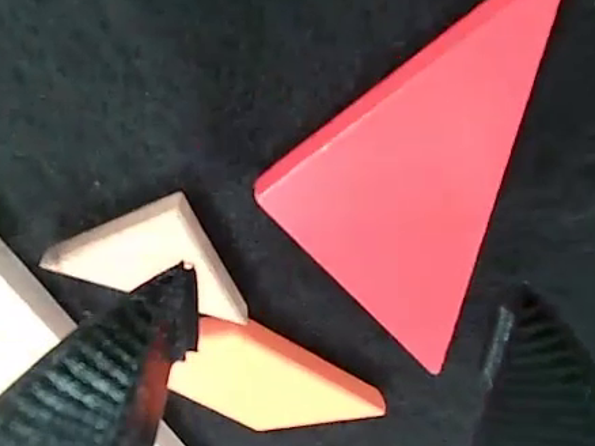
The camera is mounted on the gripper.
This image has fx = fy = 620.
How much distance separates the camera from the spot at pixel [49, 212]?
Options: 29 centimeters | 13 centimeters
13 centimeters
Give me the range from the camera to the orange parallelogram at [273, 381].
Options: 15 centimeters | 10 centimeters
15 centimeters
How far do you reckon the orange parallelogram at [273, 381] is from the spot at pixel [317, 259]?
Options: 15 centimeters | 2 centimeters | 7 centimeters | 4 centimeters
4 centimeters
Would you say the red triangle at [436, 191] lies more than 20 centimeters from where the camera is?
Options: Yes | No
No
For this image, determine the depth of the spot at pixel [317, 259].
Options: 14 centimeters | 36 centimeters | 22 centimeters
14 centimeters
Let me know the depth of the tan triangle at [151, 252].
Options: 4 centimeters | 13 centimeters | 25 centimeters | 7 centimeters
13 centimeters
